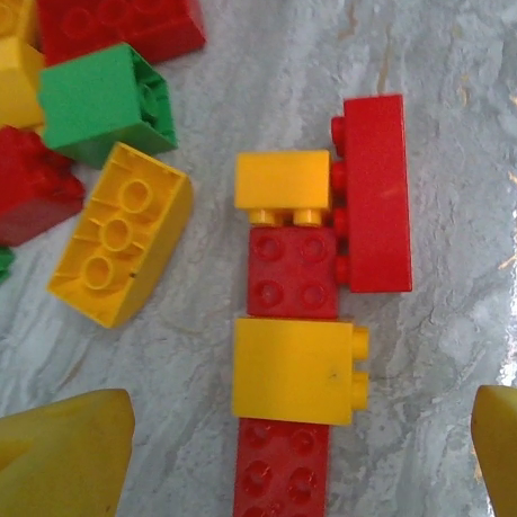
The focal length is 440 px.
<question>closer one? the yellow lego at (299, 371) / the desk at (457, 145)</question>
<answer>The yellow lego is closest.</answer>
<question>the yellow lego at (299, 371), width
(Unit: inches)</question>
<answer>The yellow lego at (299, 371): about 1.7 in.</answer>
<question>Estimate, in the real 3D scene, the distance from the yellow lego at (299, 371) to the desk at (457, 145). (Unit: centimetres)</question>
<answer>They're about 10.2 cm apart.</answer>
